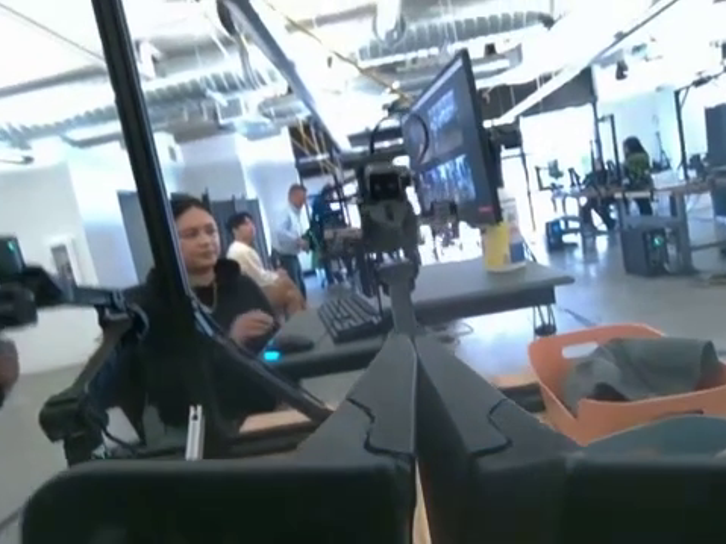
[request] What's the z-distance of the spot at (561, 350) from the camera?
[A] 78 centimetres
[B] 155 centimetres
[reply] [A] 78 centimetres
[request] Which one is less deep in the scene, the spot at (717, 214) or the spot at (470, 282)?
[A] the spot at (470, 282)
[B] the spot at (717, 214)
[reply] [A] the spot at (470, 282)
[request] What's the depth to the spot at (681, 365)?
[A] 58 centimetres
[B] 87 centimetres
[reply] [A] 58 centimetres
